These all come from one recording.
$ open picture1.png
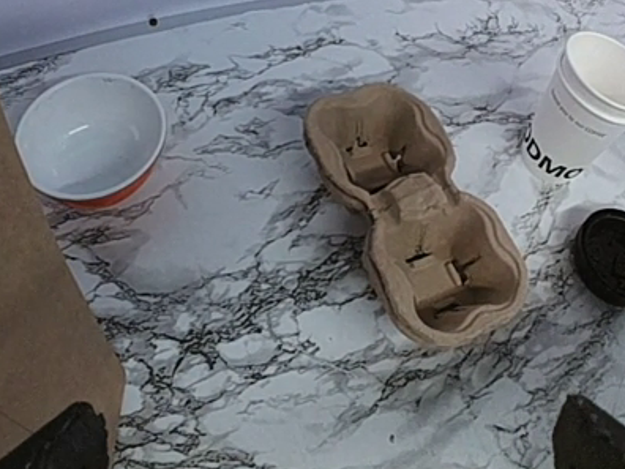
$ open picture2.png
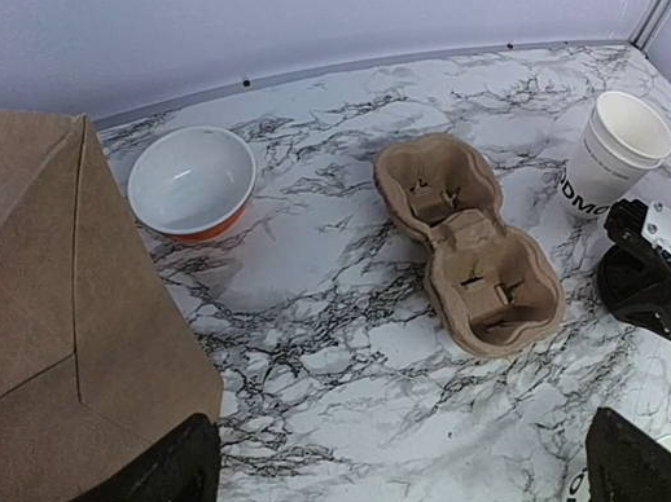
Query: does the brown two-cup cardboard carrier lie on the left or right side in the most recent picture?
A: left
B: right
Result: B
